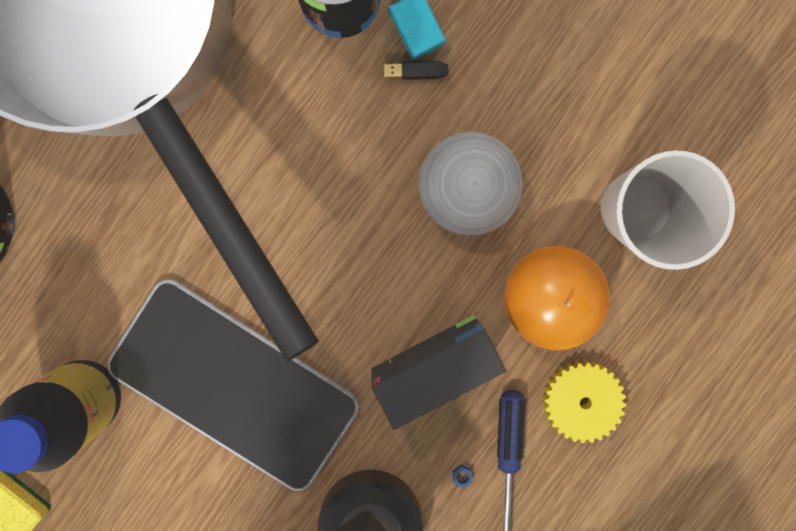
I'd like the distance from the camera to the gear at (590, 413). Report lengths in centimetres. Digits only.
70.3
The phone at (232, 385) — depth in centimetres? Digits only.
70.1
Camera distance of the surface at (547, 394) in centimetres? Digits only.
71.1
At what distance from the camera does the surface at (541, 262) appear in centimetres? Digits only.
65.8
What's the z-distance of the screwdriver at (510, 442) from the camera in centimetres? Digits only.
70.0
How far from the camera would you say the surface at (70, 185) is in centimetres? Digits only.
69.8
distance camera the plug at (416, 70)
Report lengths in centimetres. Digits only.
68.6
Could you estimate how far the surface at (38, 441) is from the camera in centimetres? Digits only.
57.2
